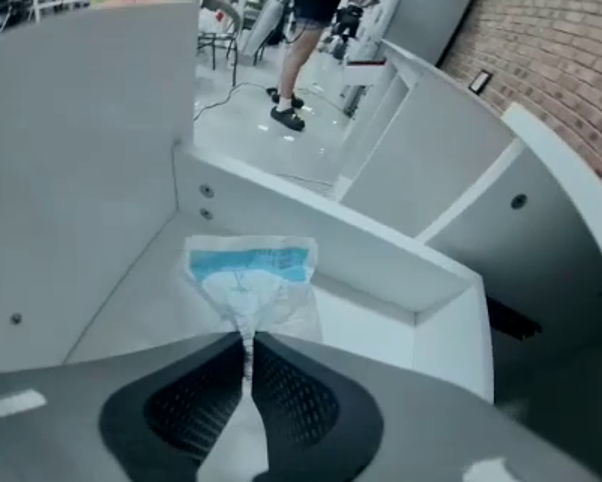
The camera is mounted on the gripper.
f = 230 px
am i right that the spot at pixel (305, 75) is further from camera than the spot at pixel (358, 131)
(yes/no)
Yes.
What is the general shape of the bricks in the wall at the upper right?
Rectangular
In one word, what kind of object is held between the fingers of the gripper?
Packet
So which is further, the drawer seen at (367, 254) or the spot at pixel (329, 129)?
The spot at pixel (329, 129).
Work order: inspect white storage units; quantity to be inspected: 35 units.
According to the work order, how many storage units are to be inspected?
The work order specifies that 35 units are to be inspected.
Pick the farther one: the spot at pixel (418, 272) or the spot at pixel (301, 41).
The spot at pixel (301, 41).
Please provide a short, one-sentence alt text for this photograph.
A gripper pinches a white and blue plastic packet above an open white compartment, with a person standing in the background.
